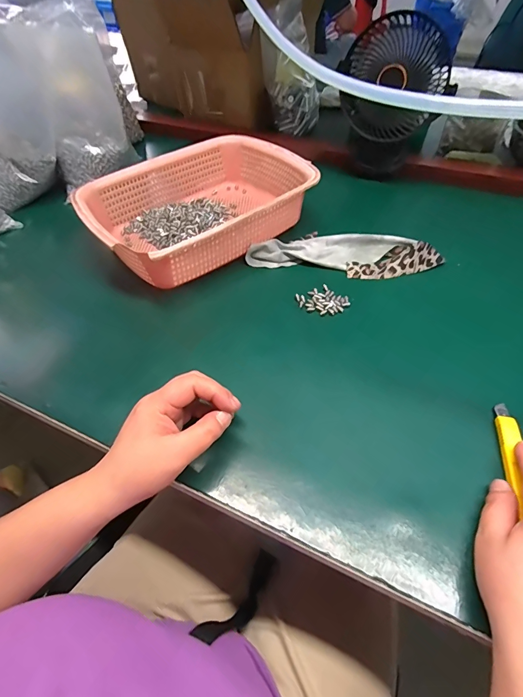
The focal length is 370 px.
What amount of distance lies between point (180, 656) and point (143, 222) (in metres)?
0.51

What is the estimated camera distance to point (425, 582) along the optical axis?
0.27 m

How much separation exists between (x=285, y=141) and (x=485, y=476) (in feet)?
2.28

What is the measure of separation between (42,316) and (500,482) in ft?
2.36

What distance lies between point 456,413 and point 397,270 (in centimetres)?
20.8

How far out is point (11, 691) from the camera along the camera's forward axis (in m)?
0.20

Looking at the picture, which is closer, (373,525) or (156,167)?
(373,525)

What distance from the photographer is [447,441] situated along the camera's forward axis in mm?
336

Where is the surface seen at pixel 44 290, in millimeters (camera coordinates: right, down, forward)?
(-381, -101, 655)

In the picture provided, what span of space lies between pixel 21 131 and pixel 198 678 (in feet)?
2.46

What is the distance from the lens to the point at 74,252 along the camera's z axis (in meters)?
0.65

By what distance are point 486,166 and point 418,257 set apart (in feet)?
1.08

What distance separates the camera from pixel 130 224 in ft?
1.82

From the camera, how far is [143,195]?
563 mm

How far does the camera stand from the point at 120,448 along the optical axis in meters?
0.29

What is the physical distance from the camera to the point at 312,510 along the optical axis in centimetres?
30.1

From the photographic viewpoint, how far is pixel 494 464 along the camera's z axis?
0.32m

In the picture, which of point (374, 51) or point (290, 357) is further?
point (374, 51)

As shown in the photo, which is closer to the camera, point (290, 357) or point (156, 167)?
point (290, 357)

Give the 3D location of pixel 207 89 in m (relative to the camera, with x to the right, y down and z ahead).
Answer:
(-0.106, -0.510, 0.734)

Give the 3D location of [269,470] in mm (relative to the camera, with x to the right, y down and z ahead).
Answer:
(7, 106, 325)

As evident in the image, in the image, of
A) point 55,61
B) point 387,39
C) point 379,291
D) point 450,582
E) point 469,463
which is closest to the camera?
point 450,582

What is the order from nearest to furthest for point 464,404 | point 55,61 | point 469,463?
point 469,463 → point 464,404 → point 55,61
